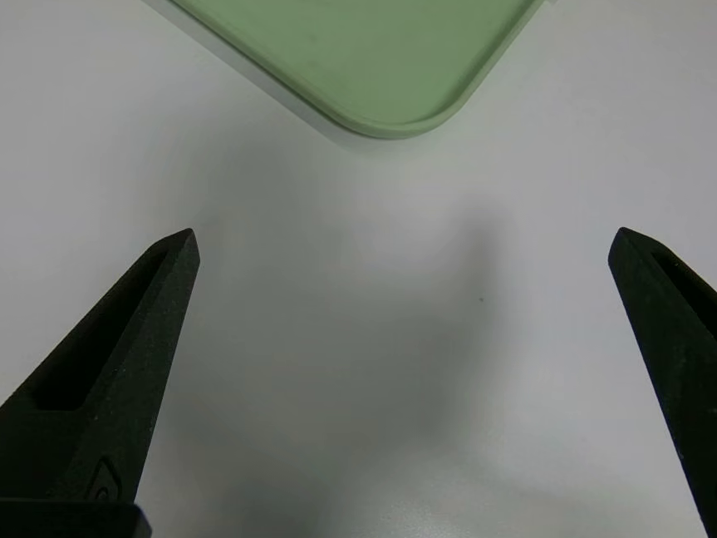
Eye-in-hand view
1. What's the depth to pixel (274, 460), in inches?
6.7 inches.
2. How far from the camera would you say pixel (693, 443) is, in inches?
3.4 inches.
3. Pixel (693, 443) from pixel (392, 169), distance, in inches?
5.4 inches.
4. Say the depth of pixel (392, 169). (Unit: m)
0.200 meters.
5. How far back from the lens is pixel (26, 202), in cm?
17.7 centimeters.
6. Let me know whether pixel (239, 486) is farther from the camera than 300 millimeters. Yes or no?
No.
